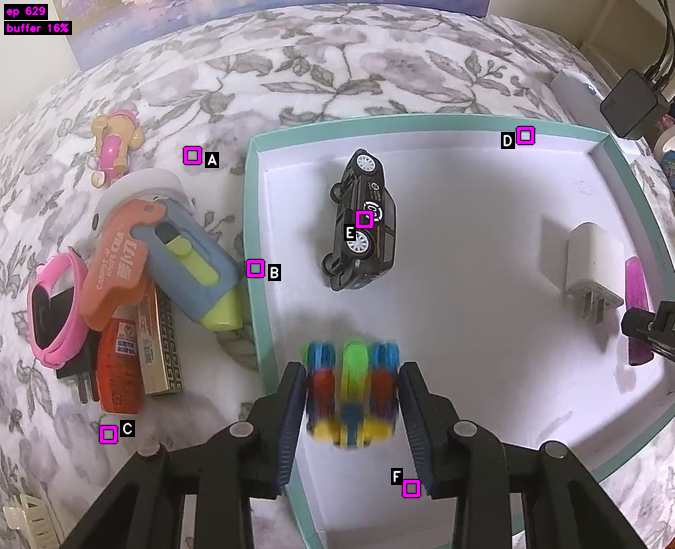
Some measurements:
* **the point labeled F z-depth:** 12.6 centimeters
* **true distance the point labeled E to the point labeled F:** 13.4 centimeters
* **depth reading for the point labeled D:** 18.5 centimeters
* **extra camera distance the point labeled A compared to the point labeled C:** 6.2 centimeters
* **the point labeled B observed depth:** 14.0 centimeters
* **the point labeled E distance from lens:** 13.8 centimeters
